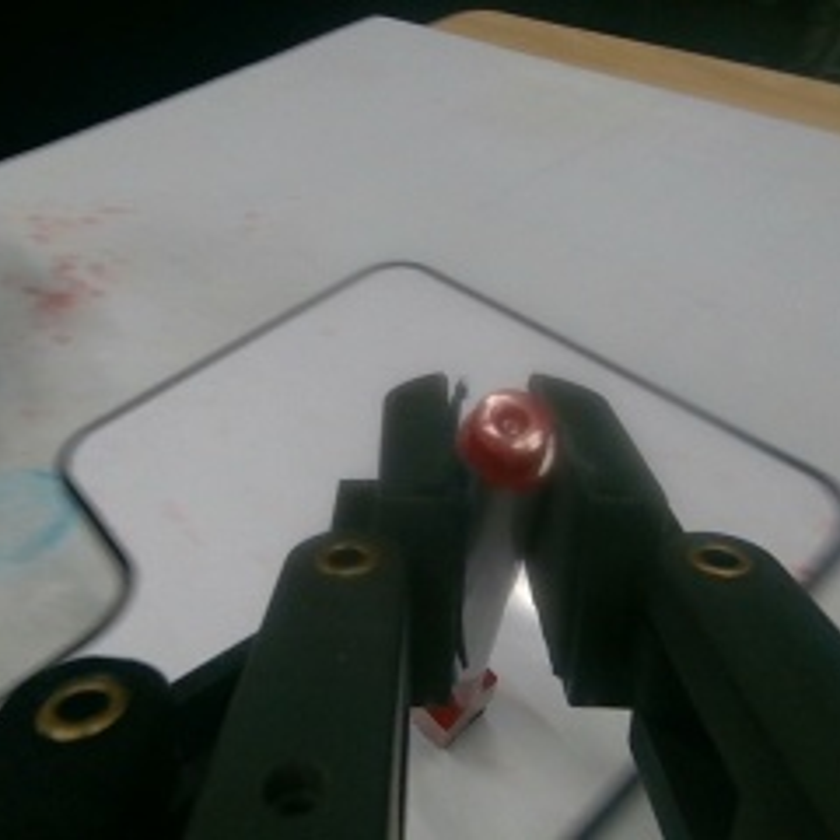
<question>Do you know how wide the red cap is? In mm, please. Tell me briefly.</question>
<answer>Best guess: 11 millimeters.</answer>
